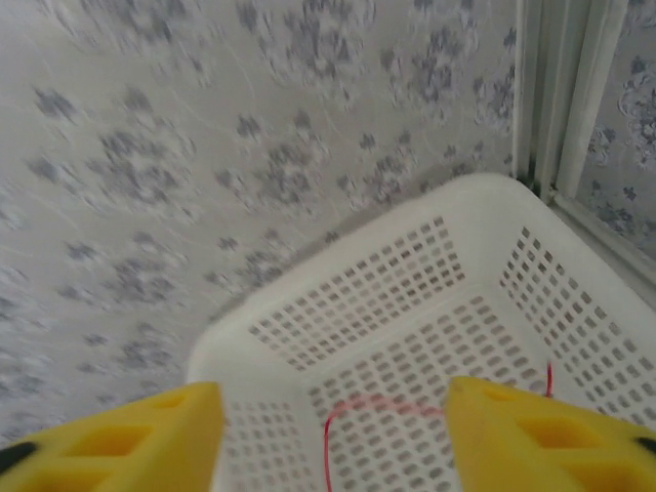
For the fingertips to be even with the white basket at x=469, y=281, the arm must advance 21.8 cm.
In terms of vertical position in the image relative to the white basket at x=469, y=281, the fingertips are further down.
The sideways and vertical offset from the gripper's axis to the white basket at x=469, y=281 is 11.6 cm right and 9.6 cm down.
